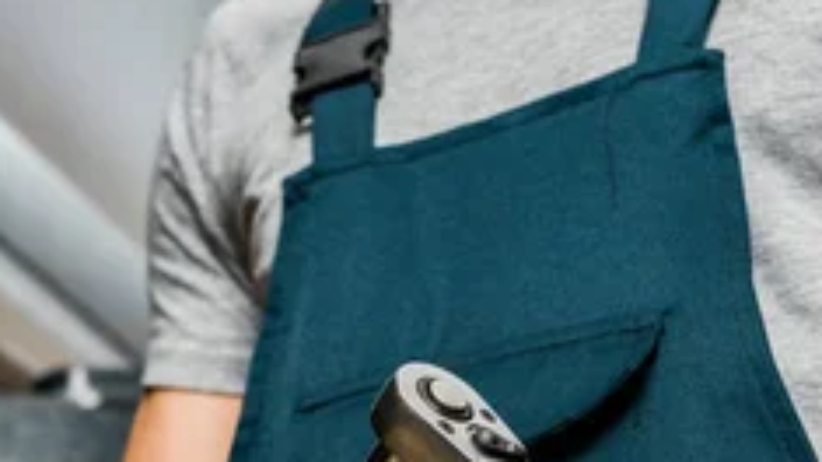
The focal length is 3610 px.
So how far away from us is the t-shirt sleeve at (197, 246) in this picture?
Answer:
Looks like 183 cm.
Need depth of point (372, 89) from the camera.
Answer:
It's roughly 169 cm from the lens.
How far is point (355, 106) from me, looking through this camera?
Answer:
It's 169 cm away.
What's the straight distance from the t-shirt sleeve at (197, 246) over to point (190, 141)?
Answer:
roughly 5 cm
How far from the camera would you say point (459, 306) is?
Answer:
About 160 cm.
